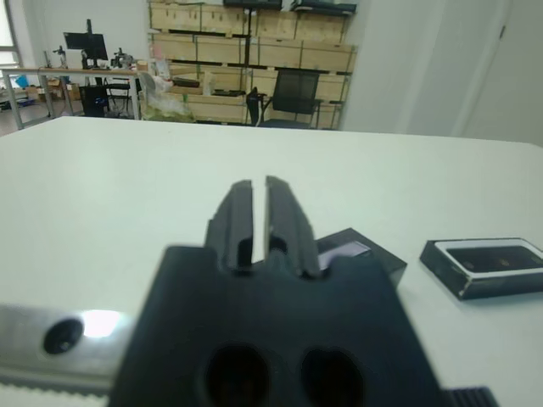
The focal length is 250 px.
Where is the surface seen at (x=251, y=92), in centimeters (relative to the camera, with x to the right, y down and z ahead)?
(-5.0, -108.6, 242.2)

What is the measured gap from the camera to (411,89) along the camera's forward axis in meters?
2.519

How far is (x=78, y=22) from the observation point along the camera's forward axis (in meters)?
3.020

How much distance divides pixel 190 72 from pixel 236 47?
49.4cm

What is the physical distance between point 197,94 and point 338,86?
146.2 centimetres

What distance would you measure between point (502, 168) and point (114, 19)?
3959mm

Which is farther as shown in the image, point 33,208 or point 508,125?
point 508,125

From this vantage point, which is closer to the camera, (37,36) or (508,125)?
(508,125)

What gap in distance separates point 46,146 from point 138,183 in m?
0.264

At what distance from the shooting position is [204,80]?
2429mm

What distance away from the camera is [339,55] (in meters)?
2.502

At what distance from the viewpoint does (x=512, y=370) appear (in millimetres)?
141

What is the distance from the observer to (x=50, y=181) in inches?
13.01

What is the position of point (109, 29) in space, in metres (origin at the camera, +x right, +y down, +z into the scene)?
(-1.803, -2.148, 3.017)

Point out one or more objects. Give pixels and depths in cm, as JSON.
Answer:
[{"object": "chair", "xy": [284, 95], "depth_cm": 239.3}]

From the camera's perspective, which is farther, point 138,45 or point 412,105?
point 138,45

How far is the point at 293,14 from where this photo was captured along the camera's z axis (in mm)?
2323

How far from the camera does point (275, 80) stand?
2.471 m
